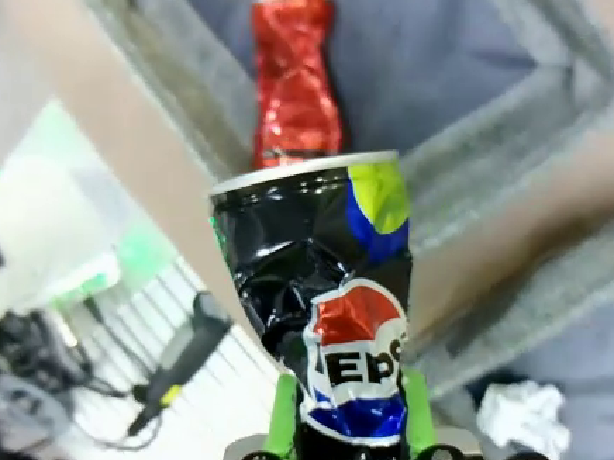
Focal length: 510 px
(1) At what distance from the camera does the spot at (159, 190) appear?
A. 0.387 meters B. 0.195 meters C. 0.098 meters
Solution: A
(2) Okay, the spot at (68, 251) versus the spot at (209, 363): which one's closer to the camera?
A. the spot at (68, 251) B. the spot at (209, 363)
Solution: A
(3) camera to the spot at (142, 177) distance pls
A. 0.572 meters B. 0.388 meters
Solution: B
(4) What is the depth value of the spot at (438, 362)?
A. 0.085 meters B. 0.166 meters C. 0.327 meters D. 0.643 meters
Solution: C
(5) Camera distance of the spot at (134, 417)?
A. 0.337 meters B. 0.649 meters C. 0.176 meters D. 0.091 meters
Solution: B
(6) Estimate the camera's range to the spot at (176, 446).
A. 1.112 meters B. 0.389 meters C. 0.658 meters D. 0.230 meters
Solution: C
